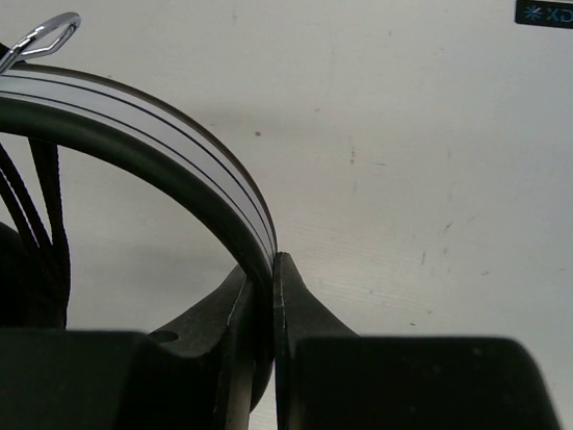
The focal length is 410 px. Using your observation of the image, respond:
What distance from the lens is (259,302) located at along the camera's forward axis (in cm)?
9.7

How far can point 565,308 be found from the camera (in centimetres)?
40.5

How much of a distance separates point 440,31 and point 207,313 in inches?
19.90

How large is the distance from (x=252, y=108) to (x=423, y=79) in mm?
203

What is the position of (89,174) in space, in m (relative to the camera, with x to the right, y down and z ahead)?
(-0.235, -0.048, 0.485)

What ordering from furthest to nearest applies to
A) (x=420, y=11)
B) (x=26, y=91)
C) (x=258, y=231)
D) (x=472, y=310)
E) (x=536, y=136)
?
(x=420, y=11) > (x=536, y=136) > (x=472, y=310) > (x=258, y=231) > (x=26, y=91)

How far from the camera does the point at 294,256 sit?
0.44 meters

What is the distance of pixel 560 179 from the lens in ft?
1.42

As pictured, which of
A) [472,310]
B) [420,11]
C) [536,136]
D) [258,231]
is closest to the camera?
[258,231]

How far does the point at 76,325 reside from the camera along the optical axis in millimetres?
445

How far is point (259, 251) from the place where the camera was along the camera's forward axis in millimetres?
114

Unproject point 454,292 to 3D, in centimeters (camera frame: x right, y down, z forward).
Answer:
(17.4, 7.9, 41.8)

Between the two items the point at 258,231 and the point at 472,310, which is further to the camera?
the point at 472,310

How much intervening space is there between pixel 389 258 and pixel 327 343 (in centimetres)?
41.3

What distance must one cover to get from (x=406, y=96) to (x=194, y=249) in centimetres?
29.8

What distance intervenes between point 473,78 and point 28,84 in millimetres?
480

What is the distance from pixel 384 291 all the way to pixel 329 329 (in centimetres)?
36.3

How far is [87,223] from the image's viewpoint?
47.1 centimetres

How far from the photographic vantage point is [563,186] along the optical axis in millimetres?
432

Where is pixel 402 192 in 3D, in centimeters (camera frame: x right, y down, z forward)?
(12.7, -2.5, 44.6)

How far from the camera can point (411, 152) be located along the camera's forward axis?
455 mm

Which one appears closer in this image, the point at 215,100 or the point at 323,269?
the point at 323,269

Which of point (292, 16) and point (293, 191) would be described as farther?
point (292, 16)
